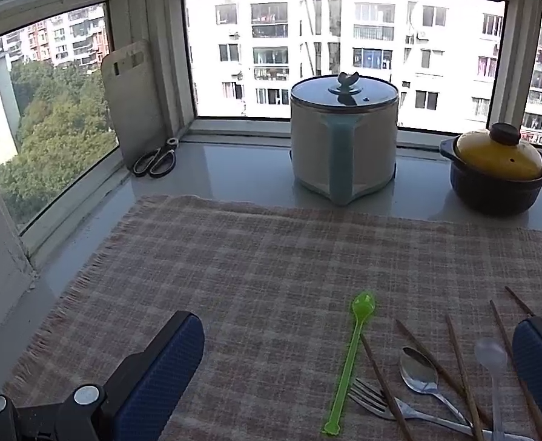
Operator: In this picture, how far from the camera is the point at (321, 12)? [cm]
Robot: 61.2 cm
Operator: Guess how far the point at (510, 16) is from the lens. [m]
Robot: 0.470 m
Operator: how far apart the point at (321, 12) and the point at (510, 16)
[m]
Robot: 0.343 m
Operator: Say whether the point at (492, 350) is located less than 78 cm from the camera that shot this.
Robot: yes
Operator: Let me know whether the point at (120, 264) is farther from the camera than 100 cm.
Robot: no
